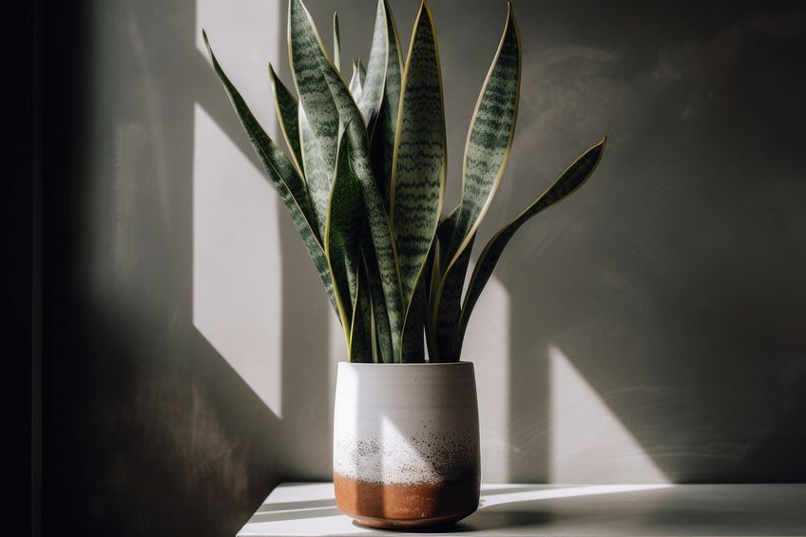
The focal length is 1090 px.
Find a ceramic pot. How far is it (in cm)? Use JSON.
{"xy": [407, 444], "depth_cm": 110.1}
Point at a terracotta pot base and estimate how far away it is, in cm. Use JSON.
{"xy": [406, 502], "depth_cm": 109.6}
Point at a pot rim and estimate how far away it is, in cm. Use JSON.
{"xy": [404, 364], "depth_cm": 111.5}
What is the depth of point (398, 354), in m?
1.138
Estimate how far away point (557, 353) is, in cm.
140.5
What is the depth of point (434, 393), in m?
1.112
